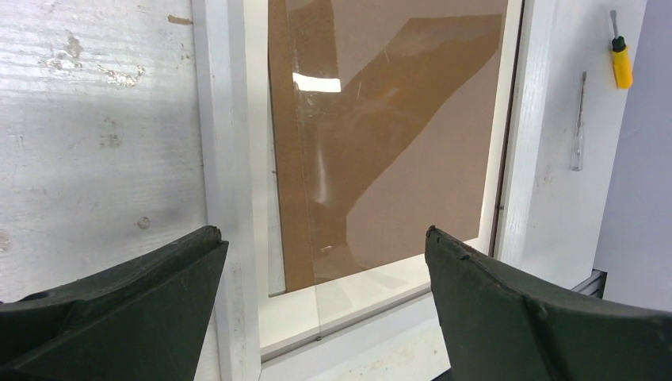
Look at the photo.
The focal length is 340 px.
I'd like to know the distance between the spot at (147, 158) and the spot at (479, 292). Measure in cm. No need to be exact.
17
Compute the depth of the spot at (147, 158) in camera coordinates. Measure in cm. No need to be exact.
18
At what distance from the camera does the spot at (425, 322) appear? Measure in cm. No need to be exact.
36
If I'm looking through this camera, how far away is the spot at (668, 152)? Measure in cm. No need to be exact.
57
